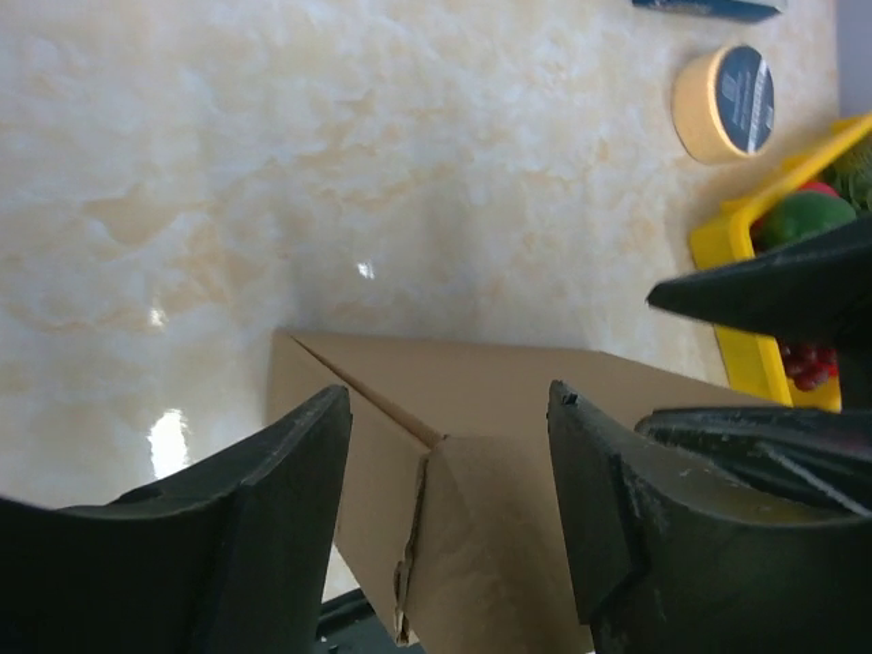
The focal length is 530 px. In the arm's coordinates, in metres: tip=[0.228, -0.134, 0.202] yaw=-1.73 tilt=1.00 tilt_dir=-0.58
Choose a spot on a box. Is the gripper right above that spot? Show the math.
Box: at (450, 534)
Where the gripper would land: (318, 371)
Error right in the picture ≈ -0.001 m
Error up in the picture ≈ -0.037 m
Picture right, in the arm's axes = (cos(yaw), sin(yaw)) = (cos(-1.73), sin(-1.73)) = (-0.159, -0.987)
Picture up, in the arm's axes = (-sin(yaw), cos(yaw)) = (0.987, -0.159)
Move = error right * picture right + error up * picture up = -0.001 * (-0.159, -0.987) + (-0.037) * (0.987, -0.159) = (-0.036, 0.007) m
Goal = tip + move = (0.228, -0.134) + (-0.036, 0.007) = (0.192, -0.127) m
Distance to move = sqrt((-0.036)^2 + 0.007^2) = 0.037 m
Lined up (within 0.02 m)? 0.037 >= 0.02, so no
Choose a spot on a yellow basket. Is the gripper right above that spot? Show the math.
Yellow basket: at (722, 241)
Where the gripper would land: (318, 371)
Error right in the picture ≈ 0.378 m
Error up in the picture ≈ 0.096 m
Picture right, in the arm's axes = (cos(yaw), sin(yaw)) = (cos(-1.73), sin(-1.73)) = (-0.159, -0.987)
Picture up, in the arm's axes = (-sin(yaw), cos(yaw)) = (0.987, -0.159)
Move = error right * picture right + error up * picture up = 0.378 * (-0.159, -0.987) + 0.096 * (0.987, -0.159) = (0.035, -0.388) m
Goal = tip + move = (0.228, -0.134) + (0.035, -0.388) = (0.263, -0.522) m
Distance to move = sqrt(0.035^2 + (-0.388)^2) = 0.390 m
Lined up (within 0.02 m)? 0.390 >= 0.02, so no
